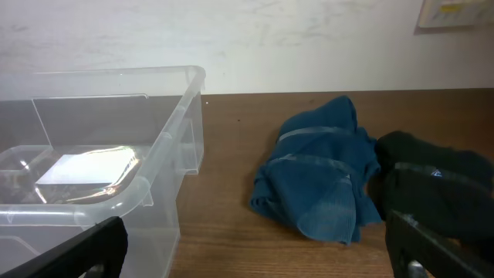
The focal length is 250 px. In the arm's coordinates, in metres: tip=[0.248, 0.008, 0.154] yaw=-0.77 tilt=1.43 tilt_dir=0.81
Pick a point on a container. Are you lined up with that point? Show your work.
Container: pixel (100, 151)
Where the gripper would land if lowered straight down: below the image
Gap right in the image ≈ -0.254 m
Gap up in the image ≈ 0.283 m
Image right, in the arm's axes = (cos(yaw), sin(yaw)) = (cos(-0.77), sin(-0.77)) = (0.718, -0.696)
Image up, in the arm's axes = (-sin(yaw), cos(yaw)) = (0.696, 0.718)
Move = gap right × image right + gap up × image up = -0.254 × (0.718, -0.696) + 0.283 × (0.696, 0.718) = (0.015, 0.380) m
New position = tip + move = (0.248, 0.008) + (0.015, 0.380) = (0.263, 0.388) m
Distance to move = √(0.015² + 0.380²) = 0.380 m
Lined up (within 0.02 m)? 0.380 ≥ 0.02, so no
